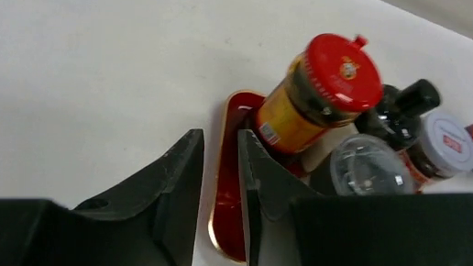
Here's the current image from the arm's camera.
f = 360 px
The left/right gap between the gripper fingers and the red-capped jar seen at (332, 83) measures 7.4 cm to the right.
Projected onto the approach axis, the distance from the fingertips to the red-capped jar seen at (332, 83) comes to 8.0 cm.
